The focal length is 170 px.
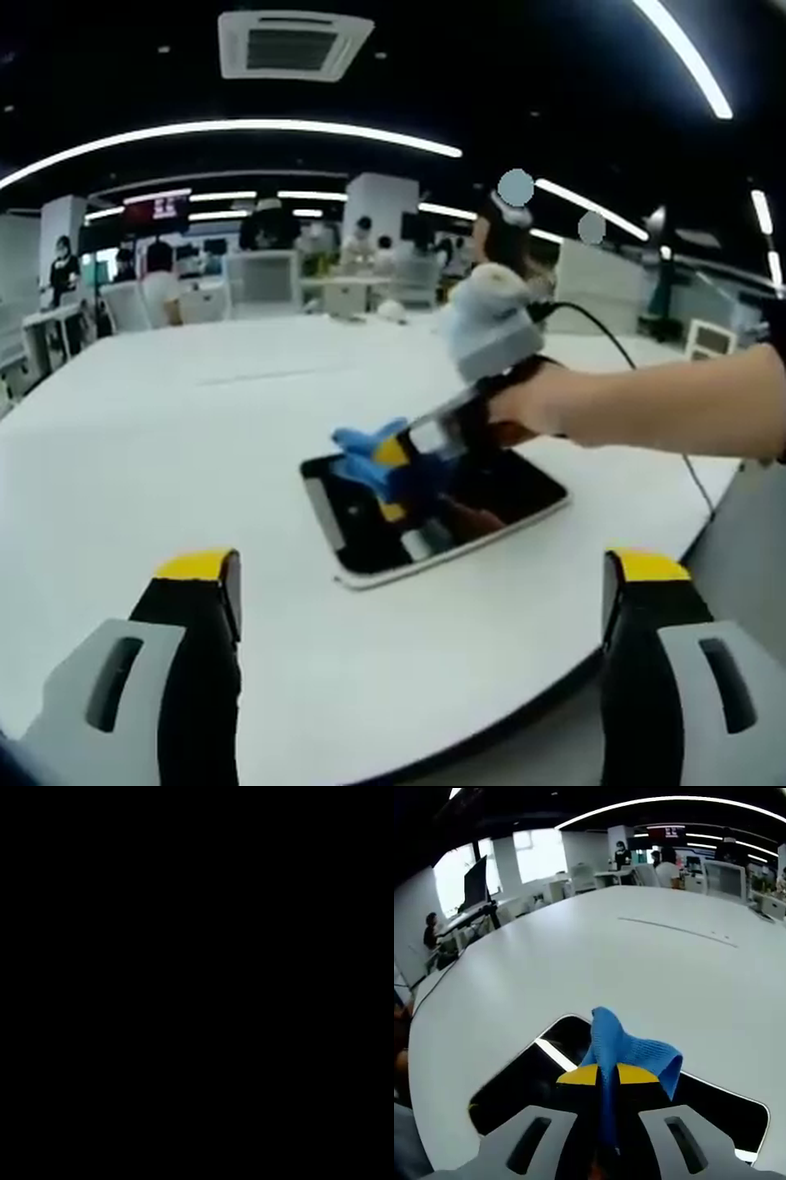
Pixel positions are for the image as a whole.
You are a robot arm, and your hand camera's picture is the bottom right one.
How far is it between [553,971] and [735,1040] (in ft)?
0.842

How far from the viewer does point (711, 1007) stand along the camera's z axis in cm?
15.5

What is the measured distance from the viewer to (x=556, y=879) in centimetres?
376.0

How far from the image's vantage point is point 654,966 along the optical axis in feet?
0.761

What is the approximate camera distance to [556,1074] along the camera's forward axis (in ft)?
0.418

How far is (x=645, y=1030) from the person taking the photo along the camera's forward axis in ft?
0.506

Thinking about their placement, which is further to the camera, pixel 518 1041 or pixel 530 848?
pixel 530 848

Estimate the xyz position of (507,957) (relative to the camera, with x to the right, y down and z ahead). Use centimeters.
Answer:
(-17.7, -5.6, 34.0)

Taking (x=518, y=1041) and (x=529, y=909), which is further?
(x=529, y=909)

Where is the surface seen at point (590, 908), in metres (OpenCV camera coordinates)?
(0.000, -0.262, 0.559)

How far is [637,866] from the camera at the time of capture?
5.277 feet

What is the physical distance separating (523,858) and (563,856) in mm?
1347

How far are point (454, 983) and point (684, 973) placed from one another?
1.485 ft

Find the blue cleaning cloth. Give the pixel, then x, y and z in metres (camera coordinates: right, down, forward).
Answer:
[623, 1051], at (0.023, 0.047, 0.113)

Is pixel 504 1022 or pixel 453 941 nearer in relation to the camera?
pixel 504 1022

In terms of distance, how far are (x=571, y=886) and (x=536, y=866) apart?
2.233 metres

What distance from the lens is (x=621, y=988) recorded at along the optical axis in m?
0.207

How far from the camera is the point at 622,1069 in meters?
0.094
